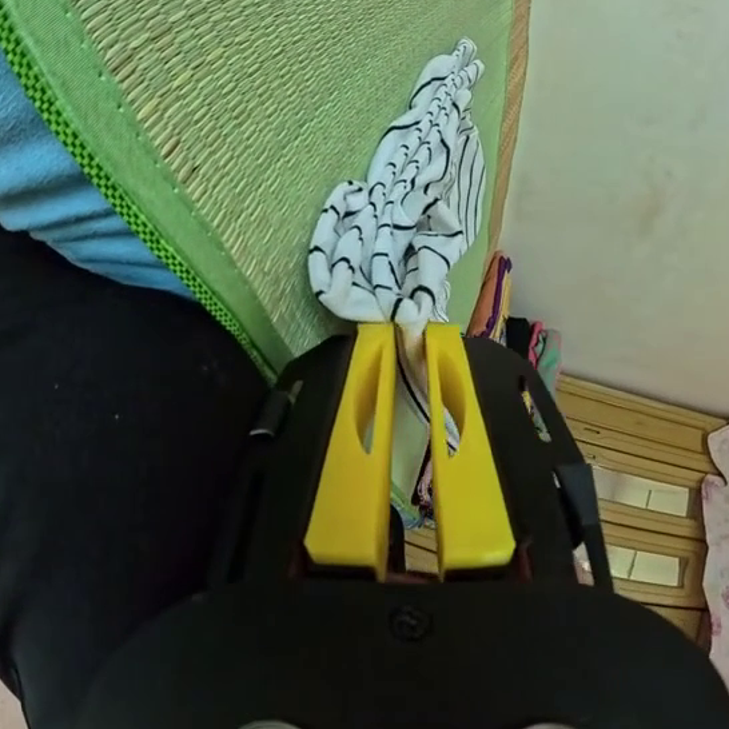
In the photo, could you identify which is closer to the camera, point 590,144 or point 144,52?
point 144,52

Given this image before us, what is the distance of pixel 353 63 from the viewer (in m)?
0.217

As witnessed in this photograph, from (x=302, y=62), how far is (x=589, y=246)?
1.861 m

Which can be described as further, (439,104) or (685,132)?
(685,132)

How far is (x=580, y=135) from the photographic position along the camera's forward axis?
3.733ft

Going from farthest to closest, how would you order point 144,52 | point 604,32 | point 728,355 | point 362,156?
point 728,355 → point 604,32 → point 362,156 → point 144,52

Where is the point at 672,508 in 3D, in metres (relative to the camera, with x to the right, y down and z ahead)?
(2.105, 1.060, 1.957)

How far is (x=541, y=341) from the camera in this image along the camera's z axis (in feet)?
6.947

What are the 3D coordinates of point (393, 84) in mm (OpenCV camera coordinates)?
(20, -258, 289)

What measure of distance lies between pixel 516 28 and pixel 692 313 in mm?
1782

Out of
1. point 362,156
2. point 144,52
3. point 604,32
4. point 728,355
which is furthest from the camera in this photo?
point 728,355

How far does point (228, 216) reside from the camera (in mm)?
162

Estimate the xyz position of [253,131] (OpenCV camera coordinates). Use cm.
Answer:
(-5.7, -11.2, 15.8)

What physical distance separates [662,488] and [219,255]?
3014 mm

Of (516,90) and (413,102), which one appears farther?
(516,90)

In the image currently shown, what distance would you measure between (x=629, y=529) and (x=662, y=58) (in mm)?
2645

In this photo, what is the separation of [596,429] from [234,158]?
9.455ft

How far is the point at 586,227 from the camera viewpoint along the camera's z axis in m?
1.498

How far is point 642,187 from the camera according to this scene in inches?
46.33

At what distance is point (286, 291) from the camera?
23.2 centimetres

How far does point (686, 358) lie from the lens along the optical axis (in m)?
1.870

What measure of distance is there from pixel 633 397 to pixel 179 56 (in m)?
3.184

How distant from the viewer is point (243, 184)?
0.165 meters
